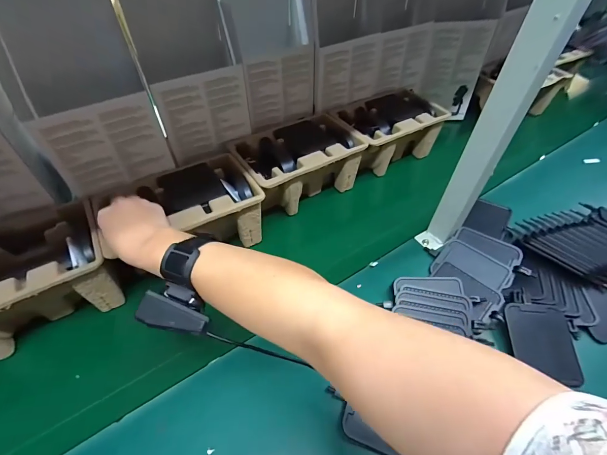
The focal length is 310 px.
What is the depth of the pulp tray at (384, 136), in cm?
68.1
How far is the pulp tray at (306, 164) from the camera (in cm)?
59.3
